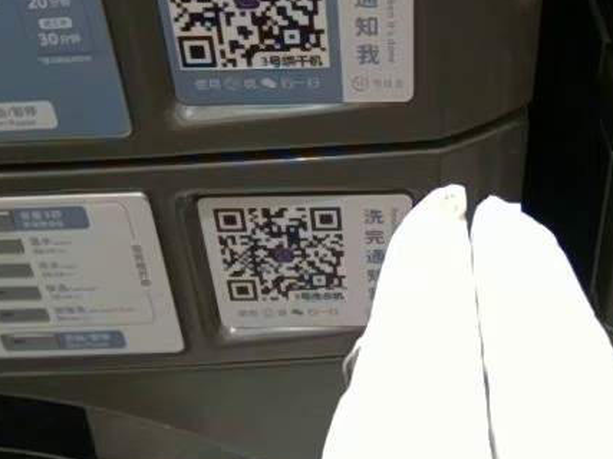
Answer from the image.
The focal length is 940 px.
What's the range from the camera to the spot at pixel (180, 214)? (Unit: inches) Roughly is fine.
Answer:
18
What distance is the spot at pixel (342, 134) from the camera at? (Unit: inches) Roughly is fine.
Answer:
17
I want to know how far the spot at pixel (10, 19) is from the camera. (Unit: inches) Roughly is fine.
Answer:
15
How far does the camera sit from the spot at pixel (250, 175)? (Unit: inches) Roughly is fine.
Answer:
17
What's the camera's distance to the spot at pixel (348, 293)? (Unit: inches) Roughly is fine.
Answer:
19
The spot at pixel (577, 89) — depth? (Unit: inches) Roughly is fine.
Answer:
19
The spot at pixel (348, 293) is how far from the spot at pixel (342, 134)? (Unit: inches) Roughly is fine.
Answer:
4
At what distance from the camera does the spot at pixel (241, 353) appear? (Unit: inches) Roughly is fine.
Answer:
20
